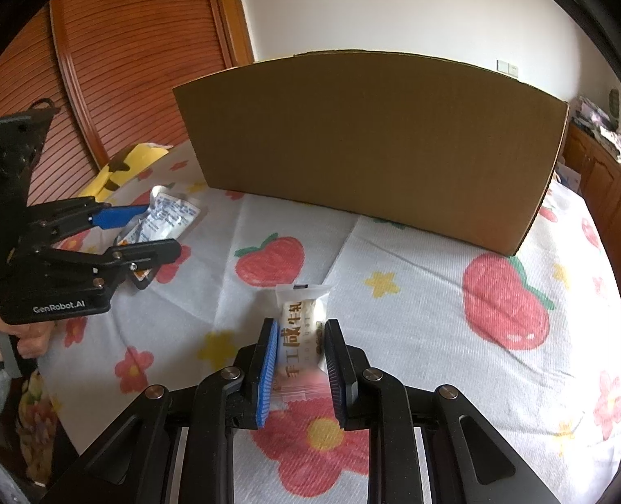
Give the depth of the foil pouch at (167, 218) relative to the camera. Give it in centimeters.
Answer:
Close to 16.6 cm.
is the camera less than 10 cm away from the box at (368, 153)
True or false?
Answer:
false
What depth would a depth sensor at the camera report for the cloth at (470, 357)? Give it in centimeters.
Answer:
The cloth at (470, 357) sits about 10.5 cm away.
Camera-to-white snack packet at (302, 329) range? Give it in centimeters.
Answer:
Roughly 11.1 cm from the viewpoint.
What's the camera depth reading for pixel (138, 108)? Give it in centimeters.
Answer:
About 57.6 cm from the camera.
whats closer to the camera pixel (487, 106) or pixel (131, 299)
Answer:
That would be pixel (487, 106).
